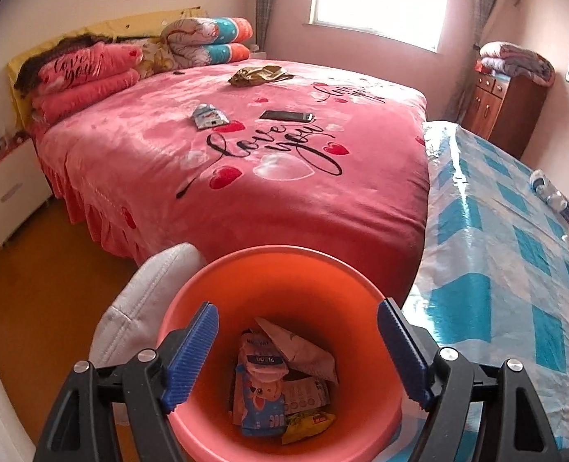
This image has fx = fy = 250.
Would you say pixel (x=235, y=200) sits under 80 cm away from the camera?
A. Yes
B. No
A. Yes
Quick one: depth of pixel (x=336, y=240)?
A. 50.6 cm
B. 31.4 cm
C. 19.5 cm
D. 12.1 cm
B. 31.4 cm
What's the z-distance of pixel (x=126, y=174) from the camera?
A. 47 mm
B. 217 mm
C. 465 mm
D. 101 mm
C. 465 mm
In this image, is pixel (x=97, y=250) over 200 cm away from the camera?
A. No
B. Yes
A. No
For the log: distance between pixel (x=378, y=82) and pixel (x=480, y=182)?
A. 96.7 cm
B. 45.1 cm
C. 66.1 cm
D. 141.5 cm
D. 141.5 cm
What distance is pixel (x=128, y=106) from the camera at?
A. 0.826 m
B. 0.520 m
A. 0.826 m
